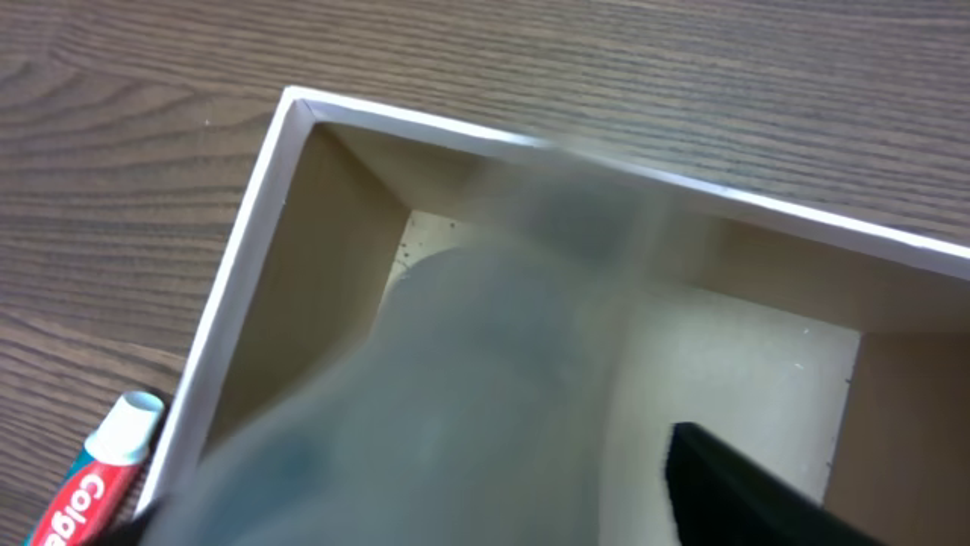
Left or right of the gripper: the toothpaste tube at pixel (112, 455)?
Left
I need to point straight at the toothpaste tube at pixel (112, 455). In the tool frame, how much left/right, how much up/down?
Left by 144 mm and down by 73 mm
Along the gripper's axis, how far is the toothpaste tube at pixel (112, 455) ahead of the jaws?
70 mm
